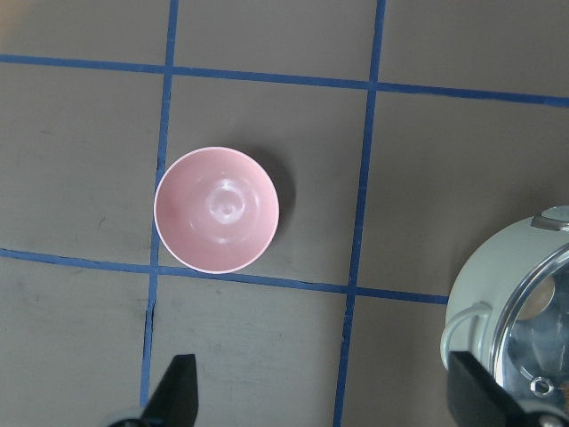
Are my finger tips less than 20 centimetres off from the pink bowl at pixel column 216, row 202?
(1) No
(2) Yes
1
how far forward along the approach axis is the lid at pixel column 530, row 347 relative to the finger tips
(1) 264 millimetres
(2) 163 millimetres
1
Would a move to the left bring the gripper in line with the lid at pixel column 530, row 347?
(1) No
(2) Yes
1
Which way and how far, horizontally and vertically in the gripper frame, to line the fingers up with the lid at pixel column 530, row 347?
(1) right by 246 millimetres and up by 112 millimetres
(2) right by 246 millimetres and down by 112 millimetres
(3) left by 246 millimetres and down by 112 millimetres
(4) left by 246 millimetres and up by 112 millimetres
2
